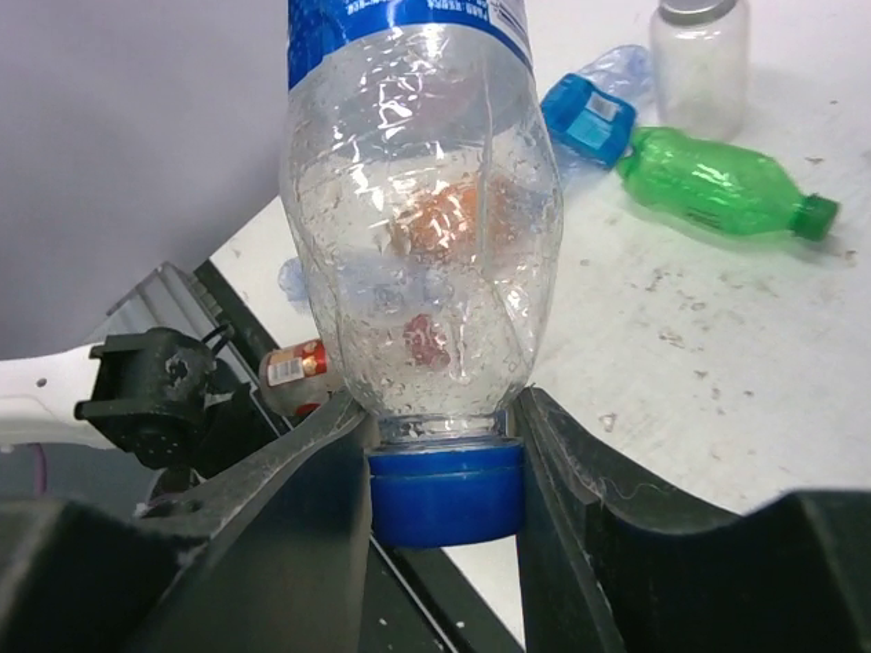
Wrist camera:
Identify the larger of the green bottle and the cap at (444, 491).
The green bottle
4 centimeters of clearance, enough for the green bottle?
No
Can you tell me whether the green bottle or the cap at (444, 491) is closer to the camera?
The cap
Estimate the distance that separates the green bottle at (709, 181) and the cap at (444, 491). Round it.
41 centimeters
